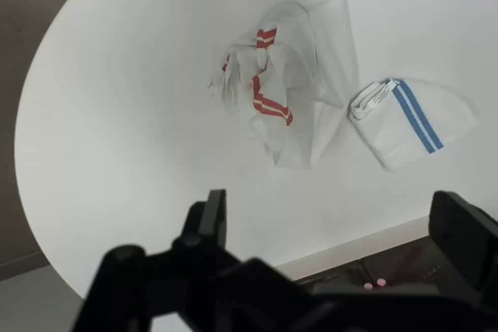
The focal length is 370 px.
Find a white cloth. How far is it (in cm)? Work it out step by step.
Position in the image: (410, 116)
Opposite edges: (365, 142), (447, 90)
Span in the image = √((447 - 365)² + (142 - 90)²) = 97 px
True span ≈ 16.2 cm
Depth = focal length × true span / span in the image = 370 × 16.2 / 97 = 61.8 cm
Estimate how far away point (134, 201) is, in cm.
64.9
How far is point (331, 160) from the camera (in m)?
0.671
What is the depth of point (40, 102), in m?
0.541
